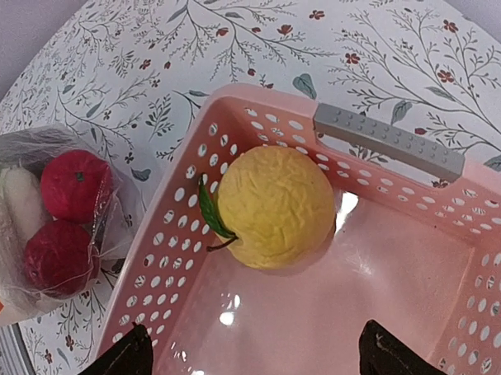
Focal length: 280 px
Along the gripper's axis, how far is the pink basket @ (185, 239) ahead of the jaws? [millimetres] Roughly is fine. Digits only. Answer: 94
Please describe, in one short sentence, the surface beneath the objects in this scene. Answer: The objects rest on a pale surface decorated with a pattern of branches, leaves and small red flowers.
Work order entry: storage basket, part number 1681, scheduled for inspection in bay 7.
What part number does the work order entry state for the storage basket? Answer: Part number 1681.
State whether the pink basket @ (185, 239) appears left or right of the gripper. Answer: left
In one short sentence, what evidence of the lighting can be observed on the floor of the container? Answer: Bright, whitish reflections of light are visible on its smooth floor.
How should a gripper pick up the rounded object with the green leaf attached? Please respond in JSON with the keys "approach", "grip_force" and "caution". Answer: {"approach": "from above, with the fingers on opposite sides of the rounded body", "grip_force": "gentle", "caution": "avoid pulling on the leaf or stem, and keep clear of the container walls"}
